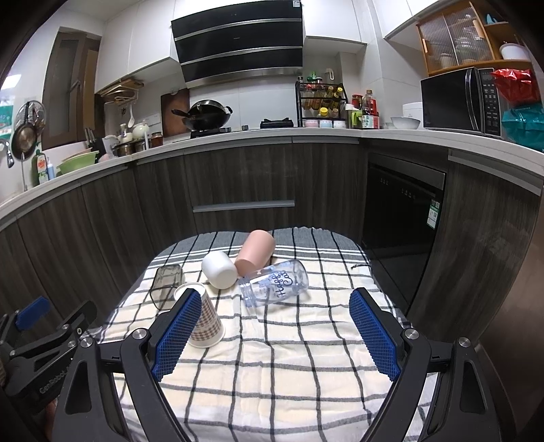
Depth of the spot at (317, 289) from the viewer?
about 41.6 centimeters
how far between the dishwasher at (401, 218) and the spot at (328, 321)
about 60.3 centimeters
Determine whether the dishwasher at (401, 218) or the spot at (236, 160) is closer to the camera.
the dishwasher at (401, 218)
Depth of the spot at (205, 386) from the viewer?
about 22.4 centimeters
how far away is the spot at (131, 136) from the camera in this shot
about 131.0 centimeters
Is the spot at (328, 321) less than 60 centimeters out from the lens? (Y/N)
Y
